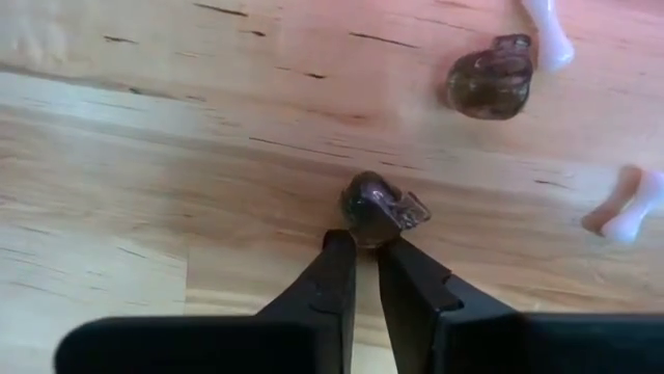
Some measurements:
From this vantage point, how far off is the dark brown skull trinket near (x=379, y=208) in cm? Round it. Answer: 10 cm
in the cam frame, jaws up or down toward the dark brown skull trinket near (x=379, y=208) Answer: up
